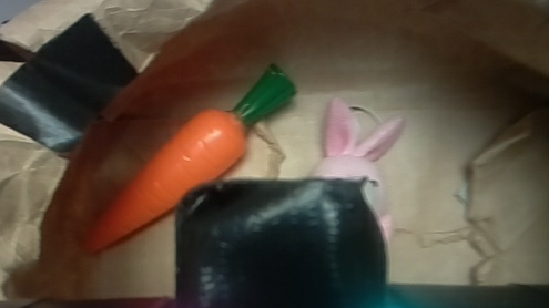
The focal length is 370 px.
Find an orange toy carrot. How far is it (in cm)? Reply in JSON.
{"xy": [178, 174], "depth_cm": 17.0}
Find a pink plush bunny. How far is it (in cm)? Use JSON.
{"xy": [356, 154], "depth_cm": 17.5}
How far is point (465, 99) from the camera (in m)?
0.18
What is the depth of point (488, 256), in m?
0.18
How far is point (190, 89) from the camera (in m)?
0.19
